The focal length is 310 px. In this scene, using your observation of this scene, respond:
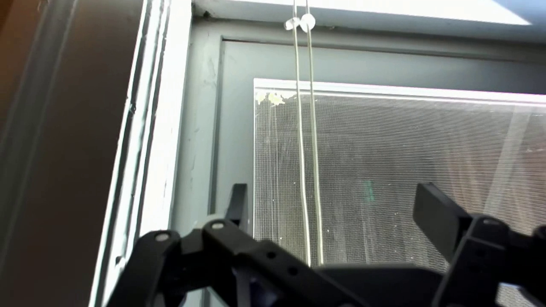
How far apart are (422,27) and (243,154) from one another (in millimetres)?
202

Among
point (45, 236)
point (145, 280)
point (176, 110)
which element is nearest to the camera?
point (145, 280)

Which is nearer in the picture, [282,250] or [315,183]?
[282,250]

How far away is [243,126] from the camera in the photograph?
0.27m

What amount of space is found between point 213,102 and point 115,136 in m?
0.09

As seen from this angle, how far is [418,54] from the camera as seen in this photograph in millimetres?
308

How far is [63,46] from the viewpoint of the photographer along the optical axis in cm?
21.3

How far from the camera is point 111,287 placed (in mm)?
169

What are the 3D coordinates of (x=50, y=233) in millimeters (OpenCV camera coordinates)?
(-123, 43, 172)

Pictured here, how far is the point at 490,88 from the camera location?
0.32m

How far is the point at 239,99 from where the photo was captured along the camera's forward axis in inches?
10.81

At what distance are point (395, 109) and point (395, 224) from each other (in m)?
0.11

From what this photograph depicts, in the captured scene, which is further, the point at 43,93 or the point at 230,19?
the point at 230,19

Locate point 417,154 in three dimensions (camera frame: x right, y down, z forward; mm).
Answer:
(140, -1, 308)

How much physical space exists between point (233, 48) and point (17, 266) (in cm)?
22.1

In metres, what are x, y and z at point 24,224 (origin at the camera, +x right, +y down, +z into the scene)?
(-0.138, 0.038, 0.172)

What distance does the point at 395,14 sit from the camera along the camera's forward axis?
0.27 metres

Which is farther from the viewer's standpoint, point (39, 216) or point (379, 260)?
point (379, 260)

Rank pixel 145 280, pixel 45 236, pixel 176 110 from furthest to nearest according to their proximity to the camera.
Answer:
pixel 176 110, pixel 45 236, pixel 145 280

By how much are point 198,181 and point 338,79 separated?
161mm

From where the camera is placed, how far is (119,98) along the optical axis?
8.08 inches

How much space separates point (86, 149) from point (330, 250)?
0.20m

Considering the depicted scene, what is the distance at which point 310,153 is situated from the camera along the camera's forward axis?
28.7 centimetres
